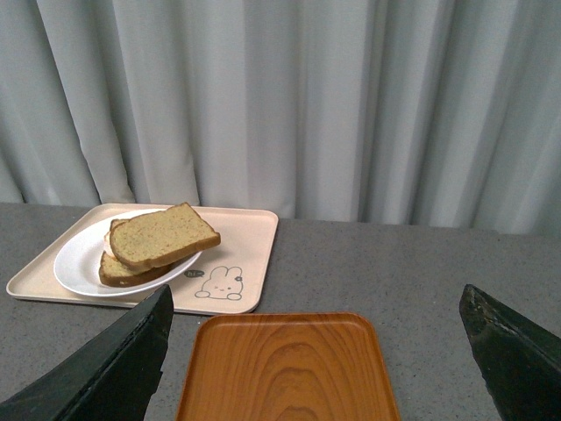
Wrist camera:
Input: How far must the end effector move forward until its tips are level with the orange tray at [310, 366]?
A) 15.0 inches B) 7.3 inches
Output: B
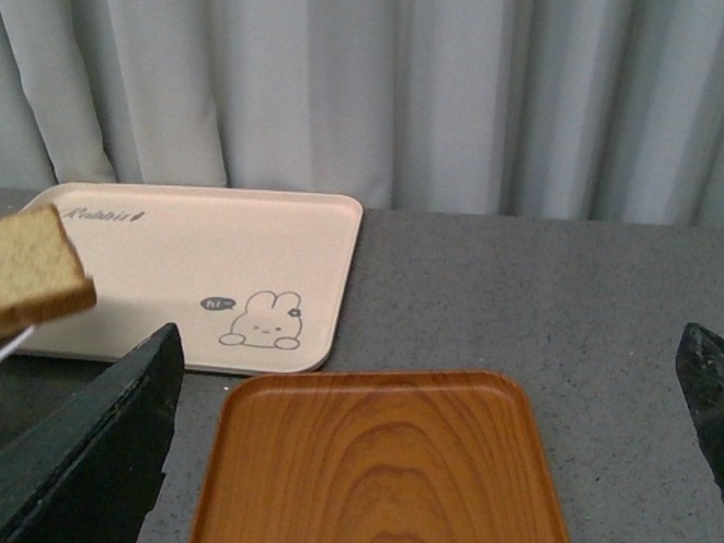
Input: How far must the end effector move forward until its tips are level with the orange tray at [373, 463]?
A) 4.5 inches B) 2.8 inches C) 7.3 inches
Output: C
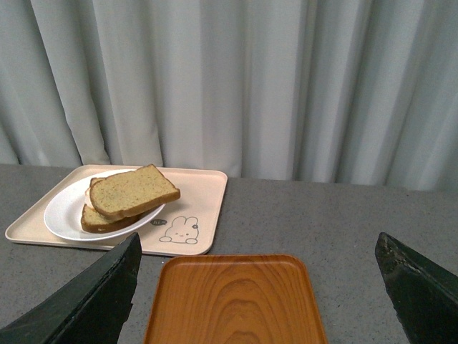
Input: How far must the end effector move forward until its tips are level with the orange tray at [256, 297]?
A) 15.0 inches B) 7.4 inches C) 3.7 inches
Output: B
